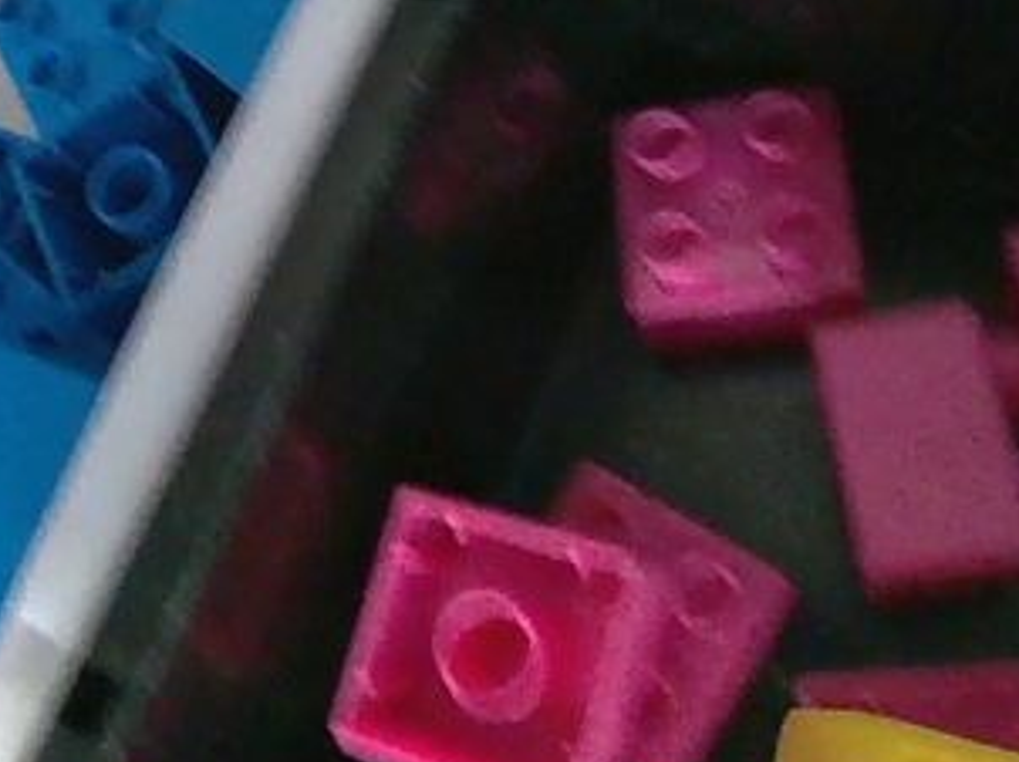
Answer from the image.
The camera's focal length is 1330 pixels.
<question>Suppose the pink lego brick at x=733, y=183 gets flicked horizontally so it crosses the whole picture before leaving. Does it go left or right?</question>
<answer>left</answer>
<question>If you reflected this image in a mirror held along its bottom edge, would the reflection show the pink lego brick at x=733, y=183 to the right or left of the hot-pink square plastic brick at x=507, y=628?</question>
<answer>right</answer>
